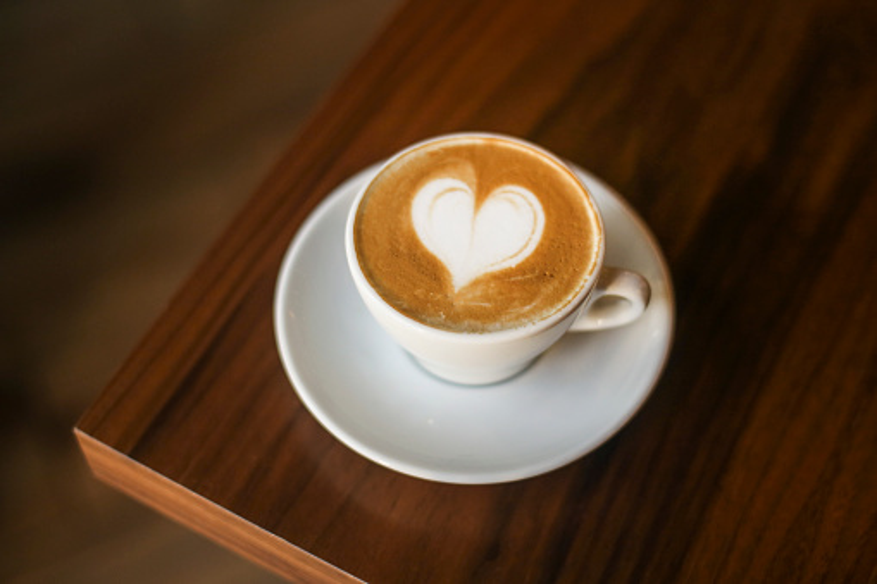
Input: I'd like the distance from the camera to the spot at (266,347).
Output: approximately 53.9cm
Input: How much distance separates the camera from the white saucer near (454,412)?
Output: approximately 51.1cm
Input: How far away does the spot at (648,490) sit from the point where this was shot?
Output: approximately 50.5cm
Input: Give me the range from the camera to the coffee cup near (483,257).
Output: approximately 49.5cm
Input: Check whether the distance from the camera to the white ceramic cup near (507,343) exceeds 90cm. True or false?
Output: false
